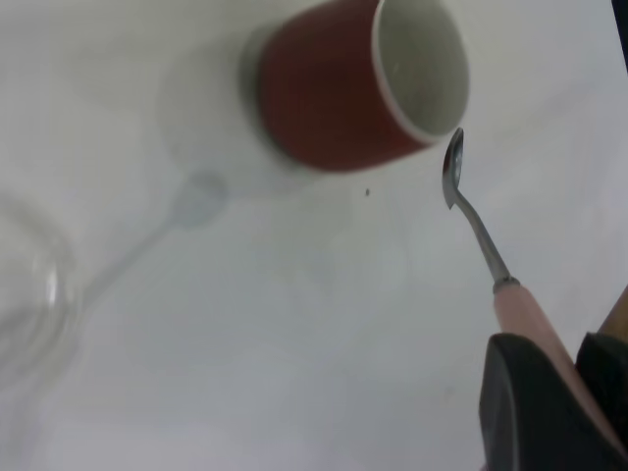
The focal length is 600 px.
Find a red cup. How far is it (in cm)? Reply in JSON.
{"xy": [363, 85], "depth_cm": 27.8}
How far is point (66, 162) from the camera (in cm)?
26.8
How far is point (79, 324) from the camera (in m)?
0.267
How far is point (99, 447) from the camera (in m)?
0.270
